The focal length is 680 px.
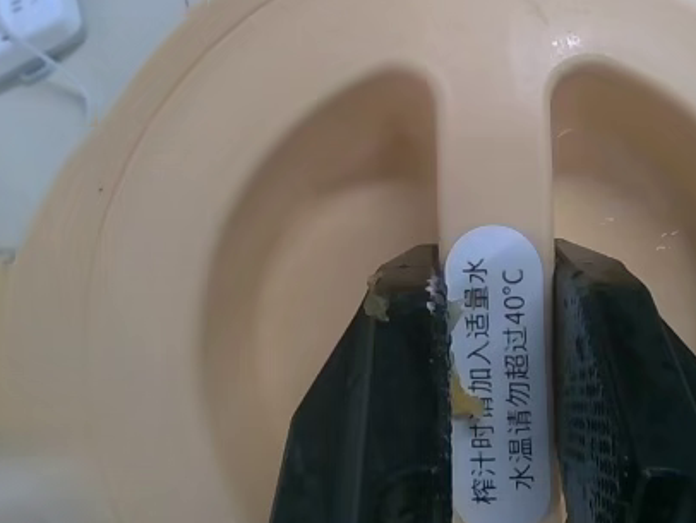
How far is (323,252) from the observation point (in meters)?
0.120

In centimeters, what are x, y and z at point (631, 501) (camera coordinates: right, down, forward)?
(2.6, 2.2, 6.2)

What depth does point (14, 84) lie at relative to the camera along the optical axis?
1.575 feet

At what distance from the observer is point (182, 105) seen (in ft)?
0.351

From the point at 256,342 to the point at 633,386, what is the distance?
6.7cm

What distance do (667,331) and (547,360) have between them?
21mm

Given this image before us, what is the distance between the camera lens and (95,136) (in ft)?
0.359

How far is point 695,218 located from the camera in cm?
10.9

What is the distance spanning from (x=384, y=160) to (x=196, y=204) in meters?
0.032

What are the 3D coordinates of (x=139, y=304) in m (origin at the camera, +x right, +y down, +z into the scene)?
(-0.031, 0.006, 0.106)

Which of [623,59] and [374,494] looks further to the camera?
[623,59]

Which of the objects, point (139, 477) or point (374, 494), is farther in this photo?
point (139, 477)

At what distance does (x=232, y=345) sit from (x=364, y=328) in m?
0.037

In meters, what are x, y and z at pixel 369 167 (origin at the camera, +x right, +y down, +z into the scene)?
(0.004, -0.016, 0.116)

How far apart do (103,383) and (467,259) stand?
0.056 m

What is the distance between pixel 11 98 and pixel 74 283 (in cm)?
43.0

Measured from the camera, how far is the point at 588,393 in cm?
7.5

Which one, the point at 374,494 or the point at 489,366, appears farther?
the point at 489,366

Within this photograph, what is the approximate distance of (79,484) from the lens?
0.102 m

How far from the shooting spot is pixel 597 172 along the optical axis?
11.2 centimetres

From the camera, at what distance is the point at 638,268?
113 mm
